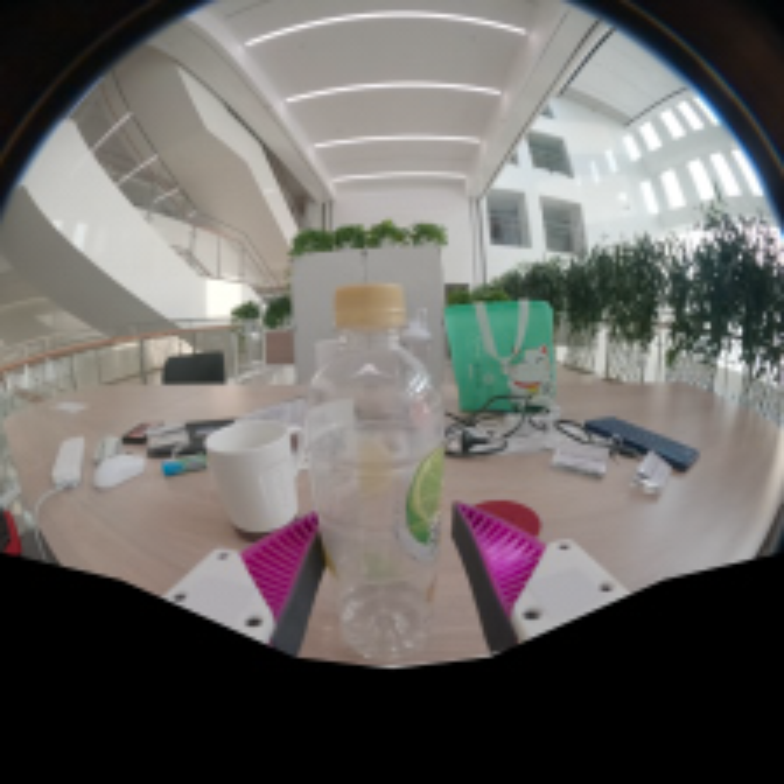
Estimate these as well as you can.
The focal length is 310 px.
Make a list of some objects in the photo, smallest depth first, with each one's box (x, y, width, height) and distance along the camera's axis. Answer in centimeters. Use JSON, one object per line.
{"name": "white mug", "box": [206, 420, 98, 112], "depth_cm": 24.7}
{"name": "red round coaster", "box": [476, 500, 66, 36], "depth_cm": 31.0}
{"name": "small blue object", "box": [161, 455, 45, 21], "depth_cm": 40.7}
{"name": "clear plastic bottle", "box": [402, 308, 28, 56], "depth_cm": 65.9}
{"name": "black chair", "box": [161, 354, 67, 31], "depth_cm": 149.1}
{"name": "green potted plant", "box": [564, 256, 42, 115], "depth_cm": 288.8}
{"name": "green potted plant", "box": [410, 224, 38, 21], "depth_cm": 289.0}
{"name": "green potted plant", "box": [368, 220, 42, 28], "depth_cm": 291.9}
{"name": "green potted plant", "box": [332, 224, 36, 24], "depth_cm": 293.6}
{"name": "green potted plant", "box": [290, 228, 46, 28], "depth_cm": 295.3}
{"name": "green potted plant", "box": [262, 294, 28, 35], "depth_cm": 329.0}
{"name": "green potted plant", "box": [231, 301, 31, 25], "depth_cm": 330.6}

